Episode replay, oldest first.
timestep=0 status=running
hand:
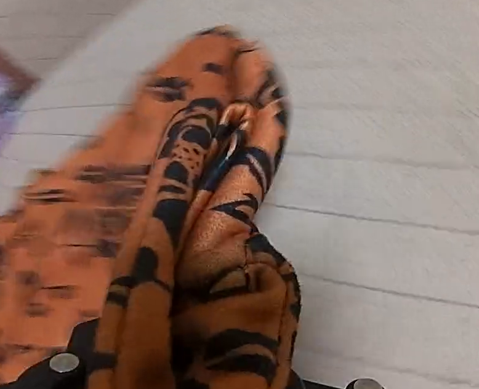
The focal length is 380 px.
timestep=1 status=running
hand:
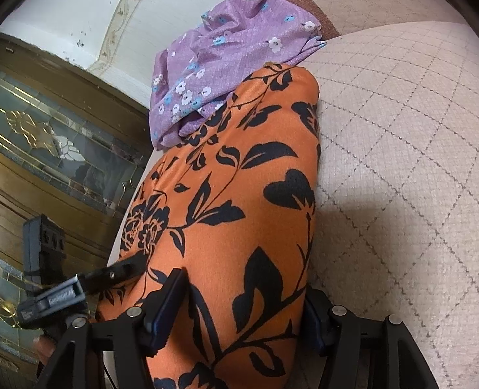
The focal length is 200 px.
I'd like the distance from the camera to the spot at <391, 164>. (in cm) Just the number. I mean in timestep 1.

9.8

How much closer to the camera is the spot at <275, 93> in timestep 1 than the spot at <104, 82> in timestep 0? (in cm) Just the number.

22.9

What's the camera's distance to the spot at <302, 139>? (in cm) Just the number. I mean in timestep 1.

10.7

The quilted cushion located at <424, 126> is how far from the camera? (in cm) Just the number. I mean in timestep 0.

19.7

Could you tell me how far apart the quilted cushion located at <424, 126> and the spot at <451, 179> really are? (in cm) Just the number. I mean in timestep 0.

3.7

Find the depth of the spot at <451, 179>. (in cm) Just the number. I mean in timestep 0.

17.7

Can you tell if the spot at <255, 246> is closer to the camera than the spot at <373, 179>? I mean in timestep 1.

Yes.

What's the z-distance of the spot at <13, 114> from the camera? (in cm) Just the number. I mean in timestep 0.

43.1

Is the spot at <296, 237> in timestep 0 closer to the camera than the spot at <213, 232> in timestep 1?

No.

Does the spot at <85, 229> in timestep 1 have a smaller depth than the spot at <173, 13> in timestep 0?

No.

